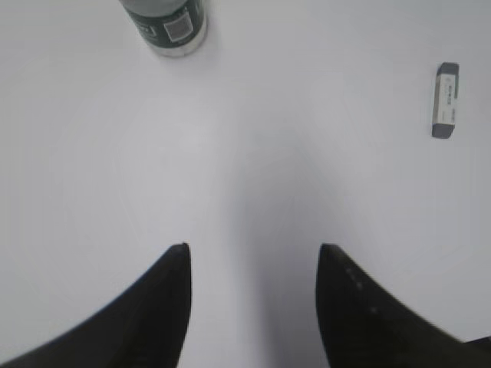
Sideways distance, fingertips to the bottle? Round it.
6 cm left
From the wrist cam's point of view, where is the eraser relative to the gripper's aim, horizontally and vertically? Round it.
17 cm right; 3 cm up
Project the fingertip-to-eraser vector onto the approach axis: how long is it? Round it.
24 cm
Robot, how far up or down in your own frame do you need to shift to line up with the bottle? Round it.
7 cm up
